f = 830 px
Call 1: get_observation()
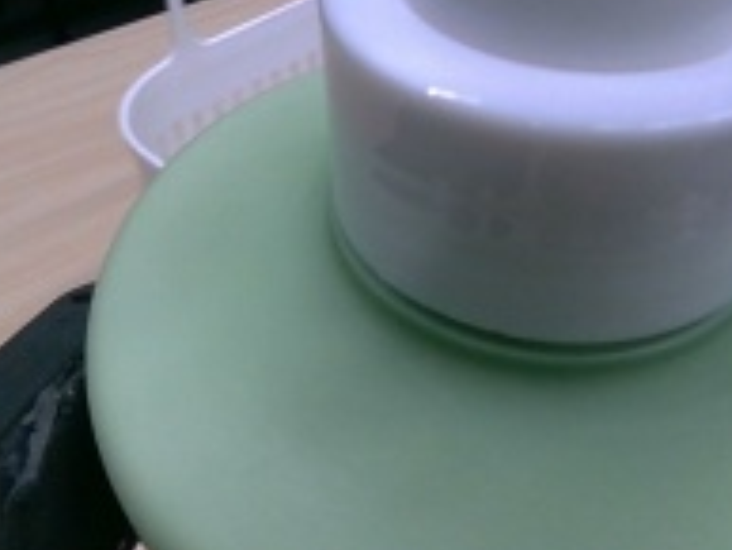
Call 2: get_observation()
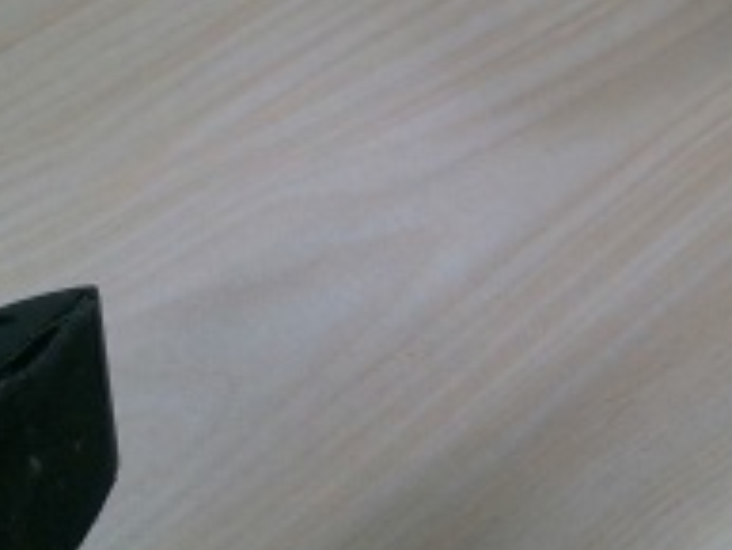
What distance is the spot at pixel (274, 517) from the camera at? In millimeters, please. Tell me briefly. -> I'd say 171 millimeters.
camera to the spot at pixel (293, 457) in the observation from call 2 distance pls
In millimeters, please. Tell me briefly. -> Close to 176 millimeters.
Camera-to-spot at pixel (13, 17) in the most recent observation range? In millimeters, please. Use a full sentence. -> The spot at pixel (13, 17) in the most recent observation sits about 225 millimeters away.
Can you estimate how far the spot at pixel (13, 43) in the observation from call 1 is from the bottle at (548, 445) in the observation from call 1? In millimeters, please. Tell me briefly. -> Somewhere around 1832 millimeters.
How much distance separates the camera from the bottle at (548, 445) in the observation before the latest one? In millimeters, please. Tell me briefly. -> I'd estimate 57 millimeters.
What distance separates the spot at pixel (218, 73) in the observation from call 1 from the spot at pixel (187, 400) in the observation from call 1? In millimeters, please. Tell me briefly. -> Best guess: 244 millimeters.
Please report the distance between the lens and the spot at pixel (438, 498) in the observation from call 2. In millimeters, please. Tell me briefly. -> Around 173 millimeters.
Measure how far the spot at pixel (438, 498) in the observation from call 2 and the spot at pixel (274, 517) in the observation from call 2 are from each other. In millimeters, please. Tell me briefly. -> Just about 34 millimeters.
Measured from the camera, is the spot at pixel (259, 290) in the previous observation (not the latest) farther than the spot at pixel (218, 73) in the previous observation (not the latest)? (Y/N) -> N
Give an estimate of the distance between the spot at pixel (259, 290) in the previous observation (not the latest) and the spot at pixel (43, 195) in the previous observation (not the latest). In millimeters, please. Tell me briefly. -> Approximately 333 millimeters.
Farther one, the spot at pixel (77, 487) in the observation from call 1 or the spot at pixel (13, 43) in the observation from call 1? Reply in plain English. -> Probably the spot at pixel (13, 43) in the observation from call 1.
